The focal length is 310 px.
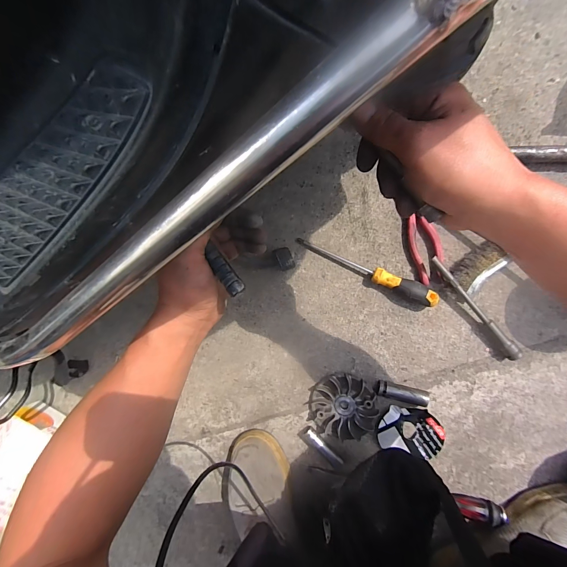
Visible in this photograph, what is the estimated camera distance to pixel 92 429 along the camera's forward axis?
256mm

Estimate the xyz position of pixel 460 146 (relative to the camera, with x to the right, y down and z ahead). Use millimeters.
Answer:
(114, -88, 201)

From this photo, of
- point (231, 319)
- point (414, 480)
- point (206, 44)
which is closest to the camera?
point (206, 44)

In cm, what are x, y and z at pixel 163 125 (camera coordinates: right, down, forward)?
(-4.3, -5.7, 11.2)

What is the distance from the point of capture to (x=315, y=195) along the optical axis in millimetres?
548

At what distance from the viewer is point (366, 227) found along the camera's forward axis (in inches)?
21.04

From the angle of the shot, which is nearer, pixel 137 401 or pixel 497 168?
pixel 497 168

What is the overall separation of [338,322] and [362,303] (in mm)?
52

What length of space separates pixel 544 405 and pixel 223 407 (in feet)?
1.692

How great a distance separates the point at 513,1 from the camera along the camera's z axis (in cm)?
50.4

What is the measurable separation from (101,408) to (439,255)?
1.617 feet

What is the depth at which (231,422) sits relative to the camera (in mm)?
560

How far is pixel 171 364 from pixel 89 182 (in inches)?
7.48

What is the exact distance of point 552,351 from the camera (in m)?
0.481

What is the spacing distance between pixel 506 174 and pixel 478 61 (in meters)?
0.459

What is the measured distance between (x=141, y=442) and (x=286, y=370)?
1.002 feet

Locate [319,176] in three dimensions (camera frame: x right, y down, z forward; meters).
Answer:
(0.062, -0.186, 0.546)

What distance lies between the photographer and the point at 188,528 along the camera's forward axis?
1.836 feet

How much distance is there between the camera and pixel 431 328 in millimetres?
511

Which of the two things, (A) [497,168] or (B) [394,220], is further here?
(B) [394,220]

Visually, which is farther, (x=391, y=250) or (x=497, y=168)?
(x=391, y=250)

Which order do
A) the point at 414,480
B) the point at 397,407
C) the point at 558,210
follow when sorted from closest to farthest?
the point at 558,210
the point at 414,480
the point at 397,407

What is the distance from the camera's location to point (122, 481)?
0.262 m
